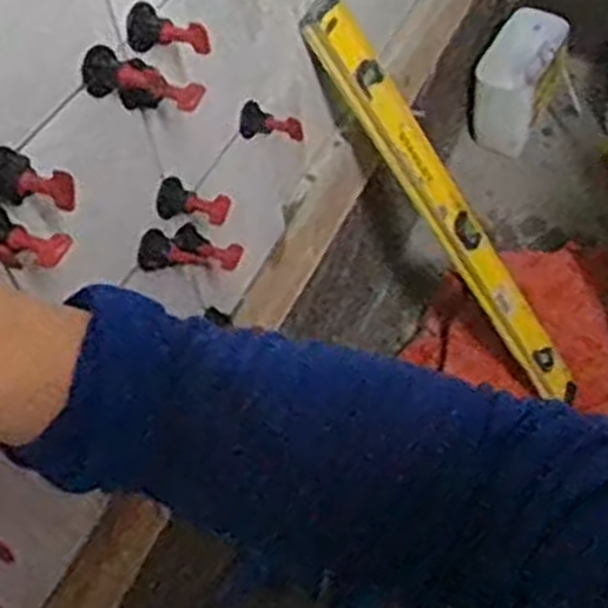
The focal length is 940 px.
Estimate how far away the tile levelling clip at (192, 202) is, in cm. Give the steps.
Edges: (157, 193), (226, 219)
Physical size ≈ 5.4 cm
Size in the image = √((226 - 157)² + (219 - 193)²) = 74 px
Distance = focal length · physical size / size in the image = 940 · 5.4 / 74 = 68.6 cm
